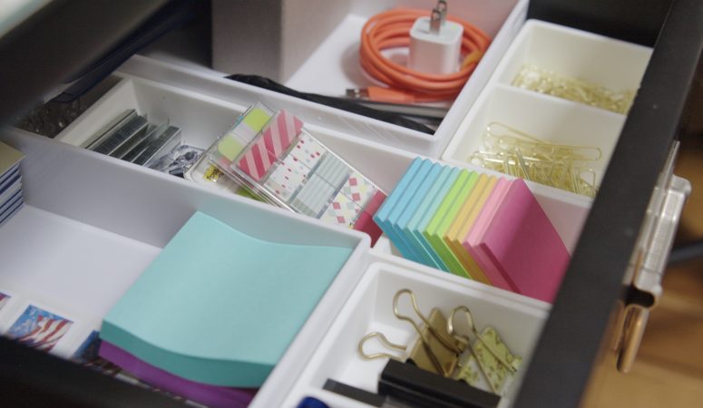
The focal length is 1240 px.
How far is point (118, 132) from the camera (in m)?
0.673
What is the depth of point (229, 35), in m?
0.729
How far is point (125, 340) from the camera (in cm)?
57.0
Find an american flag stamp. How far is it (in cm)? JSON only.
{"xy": [39, 328], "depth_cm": 60.2}
